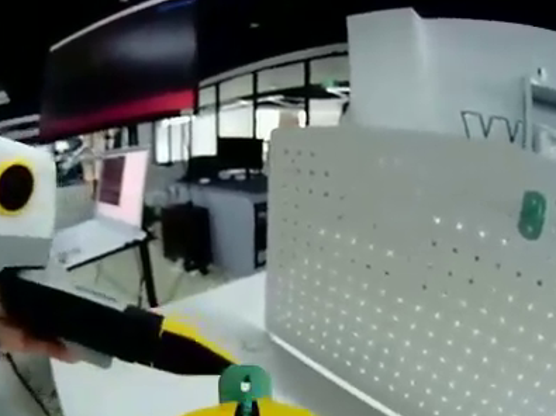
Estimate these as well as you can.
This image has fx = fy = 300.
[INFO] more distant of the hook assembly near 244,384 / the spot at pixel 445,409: the spot at pixel 445,409
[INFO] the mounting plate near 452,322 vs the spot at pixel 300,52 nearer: the mounting plate near 452,322
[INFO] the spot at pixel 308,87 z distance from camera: 387.3 cm
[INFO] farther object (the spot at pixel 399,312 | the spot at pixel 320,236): the spot at pixel 320,236
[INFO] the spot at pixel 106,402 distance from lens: 31.2 cm
